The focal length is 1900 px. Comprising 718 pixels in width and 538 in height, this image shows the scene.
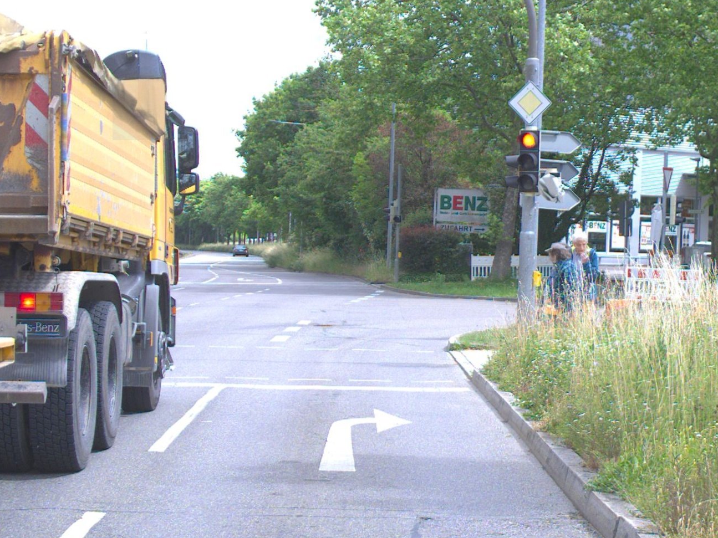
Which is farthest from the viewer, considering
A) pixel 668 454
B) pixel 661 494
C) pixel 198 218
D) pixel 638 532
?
pixel 198 218

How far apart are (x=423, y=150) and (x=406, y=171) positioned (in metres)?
1.84

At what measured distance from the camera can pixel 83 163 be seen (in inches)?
448

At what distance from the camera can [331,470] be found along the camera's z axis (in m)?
13.1

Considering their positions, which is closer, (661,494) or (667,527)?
(667,527)

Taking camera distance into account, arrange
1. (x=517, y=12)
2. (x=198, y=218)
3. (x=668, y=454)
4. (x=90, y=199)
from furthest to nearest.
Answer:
(x=517, y=12) → (x=198, y=218) → (x=90, y=199) → (x=668, y=454)

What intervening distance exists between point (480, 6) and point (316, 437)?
46233mm

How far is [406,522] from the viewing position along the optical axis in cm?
1071

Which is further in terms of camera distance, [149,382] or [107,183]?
[149,382]

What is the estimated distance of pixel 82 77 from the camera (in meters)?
11.3

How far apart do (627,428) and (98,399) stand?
3521mm

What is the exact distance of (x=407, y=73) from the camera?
59.7 metres

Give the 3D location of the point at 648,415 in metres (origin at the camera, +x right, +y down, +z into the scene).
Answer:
(1.82, 0.92, 11.87)

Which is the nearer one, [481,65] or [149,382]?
[149,382]

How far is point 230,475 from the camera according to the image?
12.6 m

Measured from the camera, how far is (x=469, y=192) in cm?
7216

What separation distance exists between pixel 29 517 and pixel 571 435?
191 inches

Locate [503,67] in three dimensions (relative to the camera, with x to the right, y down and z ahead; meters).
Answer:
(4.54, -6.30, 59.66)

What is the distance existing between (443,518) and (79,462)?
258 centimetres

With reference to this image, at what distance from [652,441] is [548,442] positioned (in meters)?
3.06

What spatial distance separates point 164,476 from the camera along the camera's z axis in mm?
12439

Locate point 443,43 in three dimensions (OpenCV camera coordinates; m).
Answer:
(2.78, -7.40, 62.68)

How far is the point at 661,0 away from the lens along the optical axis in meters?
65.7
